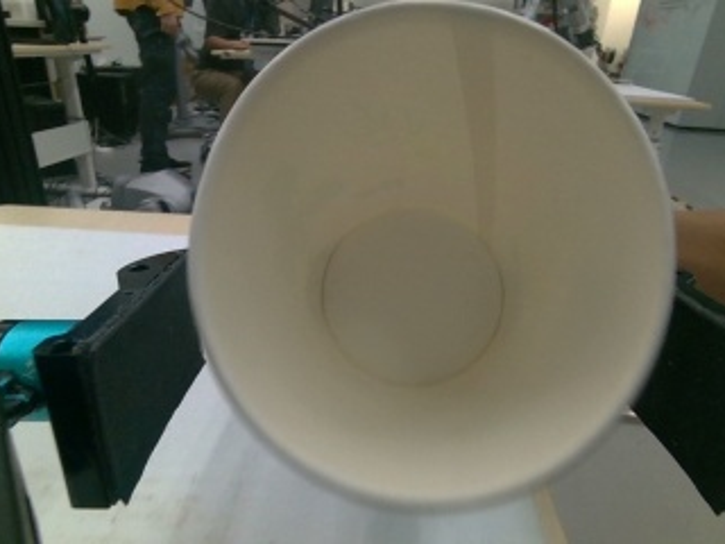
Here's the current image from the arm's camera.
Question: How far away does pixel x=173, y=266 sit from the point where this was shot in centimetres? A rough figure will do. Just the number.
Answer: 10

Question: Tell me: pixel x=347, y=316 or pixel x=225, y=456, which is nearer the camera?
Answer: pixel x=347, y=316

Question: How far back from the lens is pixel x=107, y=279 in centimetres? A rough figure will do. Just the number.
Answer: 42

Question: Tell me the distance between pixel x=413, y=221 and pixel x=408, y=359. I need it in centimetres. A rough figure will do. Just the number.
Answer: 4

Question: What's farther from the viewpoint: pixel x=62, y=363 or pixel x=408, y=359?
Answer: pixel x=408, y=359

Question: What's the distance from my viewpoint to pixel x=413, y=221 in centimetres? A rough figure will do. Just the number.
Answer: 12

Question: Let me check the distance from pixel x=225, y=456 to pixel x=62, y=363. I need it in centimetres. A rough figure will do. Just the number.
Answer: 20

